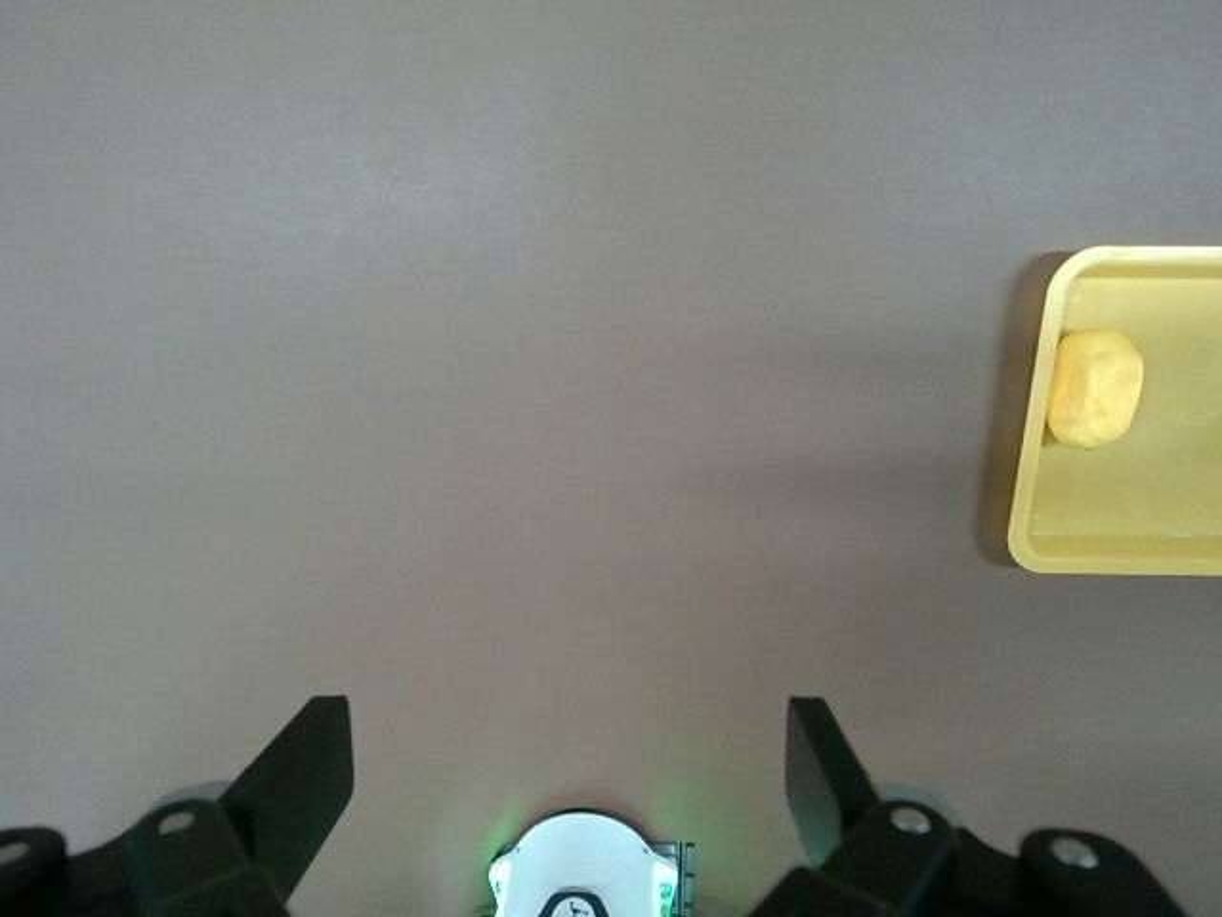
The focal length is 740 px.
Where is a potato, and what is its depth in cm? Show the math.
Pixel: (1095, 388)
Endpoints: (1087, 447), (1104, 330)
Apparent size = sqrt((1104 - 1087)**2 + (447 - 330)**2) = 118 px
True size ~ 8.7 cm
Depth = focal length * true size / apparent size = 740 * 8.7 / 118 = 54.6 cm
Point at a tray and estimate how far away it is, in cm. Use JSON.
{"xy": [1127, 516], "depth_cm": 60.8}
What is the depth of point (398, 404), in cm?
60.9
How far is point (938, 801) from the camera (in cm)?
68.5
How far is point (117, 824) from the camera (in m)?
0.740
